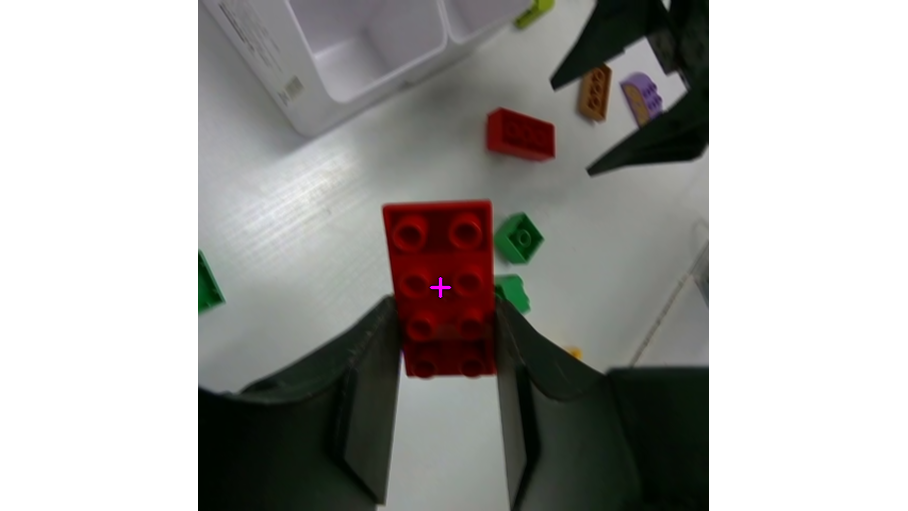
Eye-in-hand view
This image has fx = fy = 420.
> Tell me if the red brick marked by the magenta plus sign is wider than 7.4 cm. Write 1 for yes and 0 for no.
0
